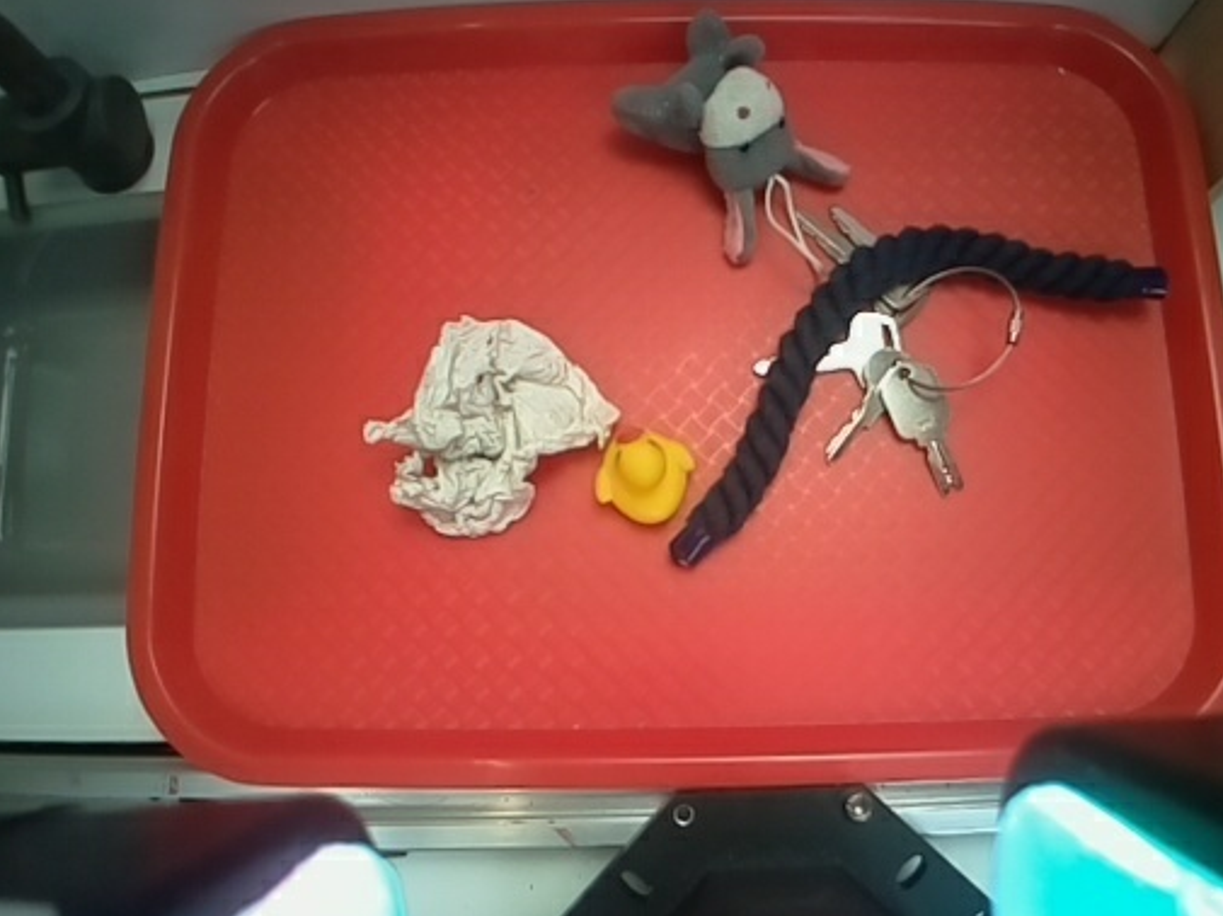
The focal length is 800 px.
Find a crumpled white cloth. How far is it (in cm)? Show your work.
Position in the image: (480, 420)
Edges: (409, 509), (559, 347)
Apparent size = √((559 - 409)² + (509 - 347)²) = 221 px
Actual size ≈ 7.8 cm
Depth = focal length × actual size / apparent size = 800 × 7.8 / 221 = 28.2 cm
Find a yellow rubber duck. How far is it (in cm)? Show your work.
Position in the image: (647, 476)
Edges: (629, 520), (659, 433)
Apparent size = √((659 - 629)² + (520 - 433)²) = 92 px
Actual size ≈ 3.2 cm
Depth = focal length × actual size / apparent size = 800 × 3.2 / 92 = 27.8 cm
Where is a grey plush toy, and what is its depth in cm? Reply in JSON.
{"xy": [730, 119], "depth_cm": 27.8}
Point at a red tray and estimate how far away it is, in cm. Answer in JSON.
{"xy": [698, 747], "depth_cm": 27.4}
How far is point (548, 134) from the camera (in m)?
0.315
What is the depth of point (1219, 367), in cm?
29.2
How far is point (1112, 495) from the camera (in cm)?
29.9
